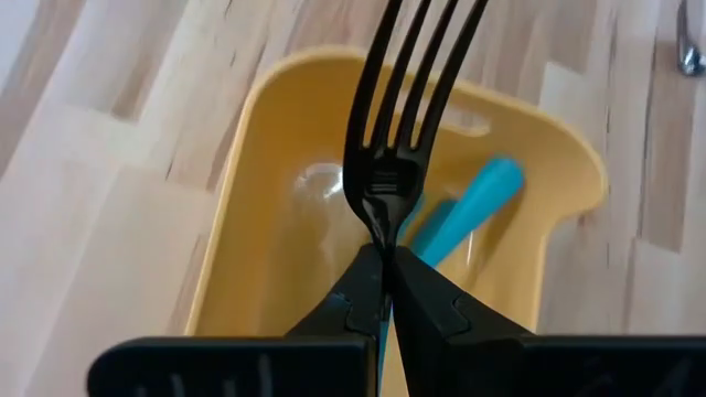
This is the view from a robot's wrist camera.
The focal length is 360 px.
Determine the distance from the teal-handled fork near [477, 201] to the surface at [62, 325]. That's roughly 7.7 inches.
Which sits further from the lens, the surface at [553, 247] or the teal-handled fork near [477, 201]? The surface at [553, 247].
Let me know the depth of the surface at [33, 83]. Approximately 6.5 inches.
